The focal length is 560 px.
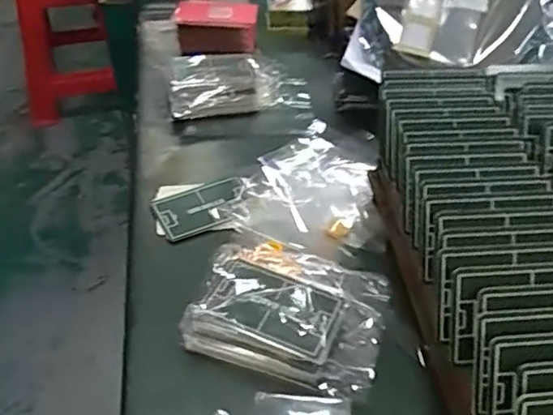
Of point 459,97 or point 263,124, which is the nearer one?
point 459,97

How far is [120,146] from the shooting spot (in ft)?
6.031

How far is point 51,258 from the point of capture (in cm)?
146.5

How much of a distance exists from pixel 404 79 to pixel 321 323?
196mm

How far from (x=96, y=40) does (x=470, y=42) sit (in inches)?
78.47

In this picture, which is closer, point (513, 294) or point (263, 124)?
point (513, 294)

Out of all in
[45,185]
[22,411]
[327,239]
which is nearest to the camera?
[327,239]

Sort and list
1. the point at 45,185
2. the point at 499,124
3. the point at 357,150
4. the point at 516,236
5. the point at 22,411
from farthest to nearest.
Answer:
the point at 45,185 > the point at 22,411 > the point at 357,150 > the point at 499,124 > the point at 516,236

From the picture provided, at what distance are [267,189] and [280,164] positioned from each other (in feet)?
0.116

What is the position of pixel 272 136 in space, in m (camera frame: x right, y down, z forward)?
(-0.004, -0.070, 0.547)

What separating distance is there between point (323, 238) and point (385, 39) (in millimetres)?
276

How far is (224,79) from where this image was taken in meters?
0.567

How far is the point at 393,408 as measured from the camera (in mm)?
345

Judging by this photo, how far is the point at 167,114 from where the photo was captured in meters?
0.561

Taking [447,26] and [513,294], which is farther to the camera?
[447,26]

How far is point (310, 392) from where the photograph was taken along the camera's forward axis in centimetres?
34.3

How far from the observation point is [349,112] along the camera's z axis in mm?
597

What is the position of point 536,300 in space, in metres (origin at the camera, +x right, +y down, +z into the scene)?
(0.127, 0.045, 0.272)

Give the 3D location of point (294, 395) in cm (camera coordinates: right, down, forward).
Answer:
(1.1, 11.6, 34.2)

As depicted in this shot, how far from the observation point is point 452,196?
0.329 meters

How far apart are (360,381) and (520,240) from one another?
131 mm

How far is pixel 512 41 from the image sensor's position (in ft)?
1.903

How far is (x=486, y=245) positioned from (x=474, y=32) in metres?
0.357
